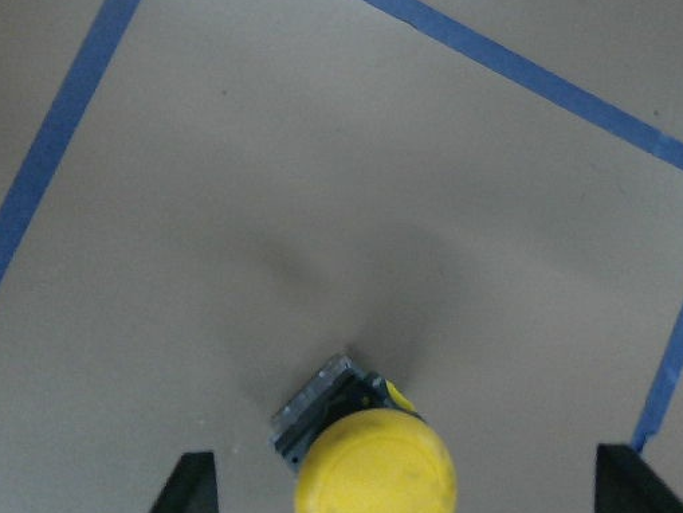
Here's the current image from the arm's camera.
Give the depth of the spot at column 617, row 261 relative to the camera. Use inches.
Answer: 9.5in
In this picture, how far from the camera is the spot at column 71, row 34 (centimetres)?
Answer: 21.3cm
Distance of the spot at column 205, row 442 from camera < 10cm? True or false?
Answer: false
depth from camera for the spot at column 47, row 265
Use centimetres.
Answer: 21.2cm
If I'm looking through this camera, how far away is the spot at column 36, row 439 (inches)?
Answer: 8.3in
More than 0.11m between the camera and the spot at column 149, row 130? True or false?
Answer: true
